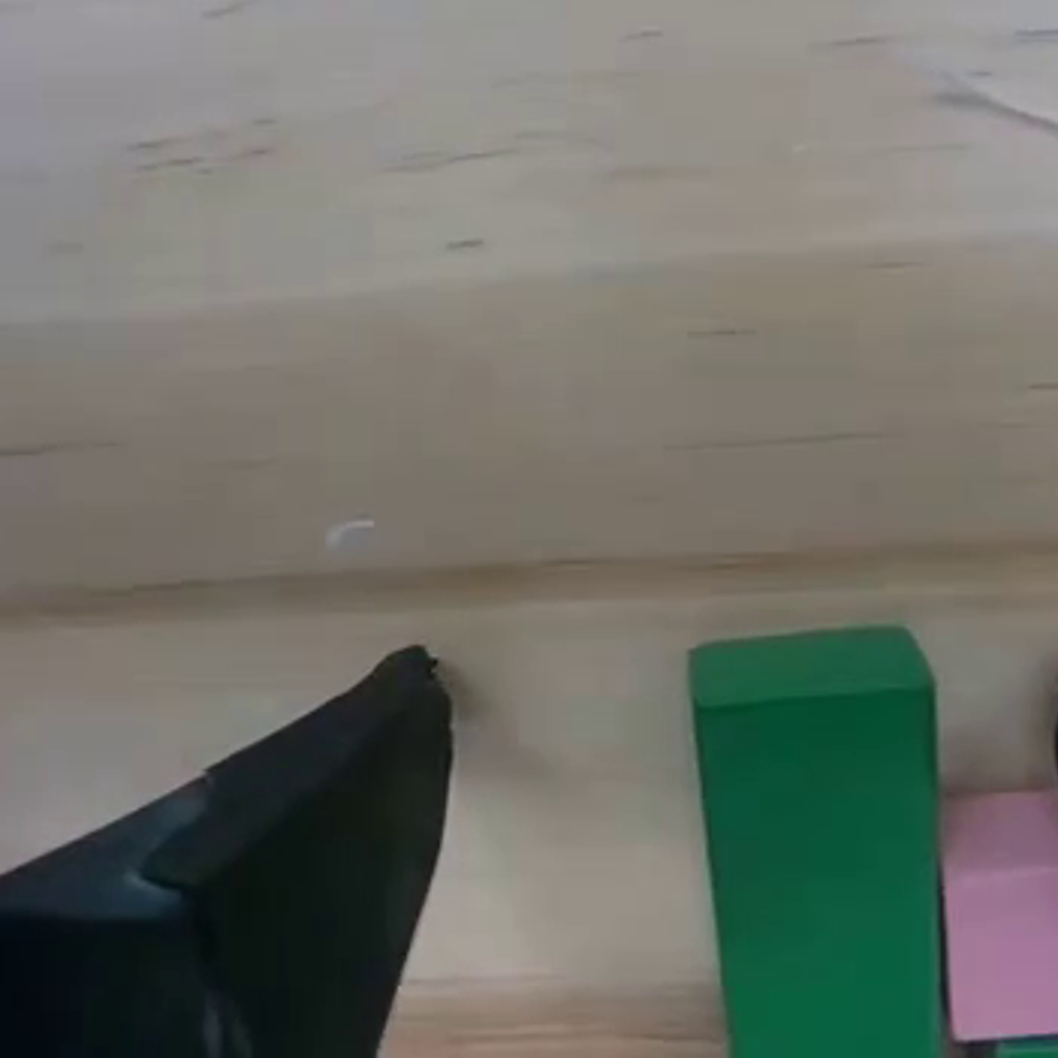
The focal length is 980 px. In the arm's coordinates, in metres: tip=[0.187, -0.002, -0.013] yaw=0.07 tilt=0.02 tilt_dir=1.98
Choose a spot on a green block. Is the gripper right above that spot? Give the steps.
Green block: at (815, 700)
Going straight down, the gripper lands at: (762, 694)
Gap right in the image: about 0.004 m
Gap up in the image: about 0.005 m
Image right, in the arm's axes = (cos(yaw), sin(yaw)) = (cos(0.07), sin(0.07)) = (0.998, 0.070)
Image up, in the arm's axes = (-sin(yaw), cos(yaw)) = (-0.070, 0.998)
Move = gap right * image right + gap up * image up = 0.004 * (0.998, 0.070) + 0.005 * (-0.070, 0.998) = (0.004, 0.005) m
New position = tip + move = (0.187, -0.002) + (0.004, 0.005) = (0.191, 0.003) m
Length of the move = sqrt(0.004^2 + 0.005^2) = 0.006 m
Lined up (within 0.02 m)? 0.006 < 0.02, so yes
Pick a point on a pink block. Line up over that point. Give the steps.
Pink block: at (1041, 969)
Going straight down, the gripper lands at: (762, 694)
Gap right in the image: about 0.030 m
Gap up in the image: about -0.026 m
Image right, in the arm's axes = (cos(yaw), sin(yaw)) = (cos(0.07), sin(0.07)) = (0.998, 0.070)
Image up, in the arm's axes = (-sin(yaw), cos(yaw)) = (-0.070, 0.998)
Move = gap right * image right + gap up * image up = 0.030 * (0.998, 0.070) + (-0.026) * (-0.070, 0.998) = (0.032, -0.024) m
New position = tip + move = (0.187, -0.002) + (0.032, -0.024) = (0.219, -0.026) m
Length of the move = sqrt(0.032^2 + (-0.024)^2) = 0.040 m
Lined up already (within 0.02 m)? 0.040 >= 0.02, so no
